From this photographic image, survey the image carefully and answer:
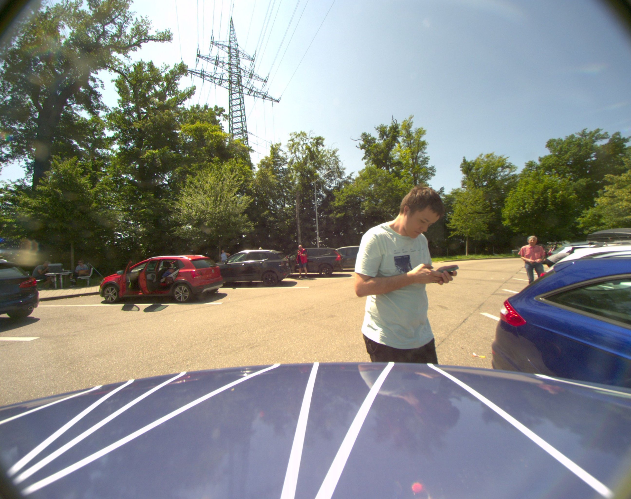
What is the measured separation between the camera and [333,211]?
1289 inches

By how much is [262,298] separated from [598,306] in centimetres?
756

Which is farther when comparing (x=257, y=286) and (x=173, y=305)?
(x=257, y=286)

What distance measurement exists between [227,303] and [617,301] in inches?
304

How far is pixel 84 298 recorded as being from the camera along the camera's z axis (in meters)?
8.41

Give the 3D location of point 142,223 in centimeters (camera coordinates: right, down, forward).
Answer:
(-1714, -279, 2176)

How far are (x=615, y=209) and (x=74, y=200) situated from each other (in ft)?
111

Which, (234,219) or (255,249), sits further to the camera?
(255,249)

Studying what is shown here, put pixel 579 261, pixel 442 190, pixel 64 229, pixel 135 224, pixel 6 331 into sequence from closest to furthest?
pixel 579 261
pixel 6 331
pixel 64 229
pixel 135 224
pixel 442 190

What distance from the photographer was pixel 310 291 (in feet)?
29.0

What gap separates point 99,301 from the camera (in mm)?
7121

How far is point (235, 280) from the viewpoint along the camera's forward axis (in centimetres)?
953

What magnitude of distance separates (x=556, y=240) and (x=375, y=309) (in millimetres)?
56980

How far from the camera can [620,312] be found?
122 centimetres

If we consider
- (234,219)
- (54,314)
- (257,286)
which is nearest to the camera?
(54,314)

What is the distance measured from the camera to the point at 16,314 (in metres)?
5.15

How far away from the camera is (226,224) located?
16027mm

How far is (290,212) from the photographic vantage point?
2820 centimetres

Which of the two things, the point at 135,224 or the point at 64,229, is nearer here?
the point at 64,229

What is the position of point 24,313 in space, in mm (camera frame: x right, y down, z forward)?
(-6931, 1449, 5251)

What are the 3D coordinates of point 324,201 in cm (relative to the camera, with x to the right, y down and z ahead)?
(106, -675, 2997)

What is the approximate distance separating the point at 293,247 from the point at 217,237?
11.3 metres

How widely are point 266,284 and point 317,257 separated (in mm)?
3651
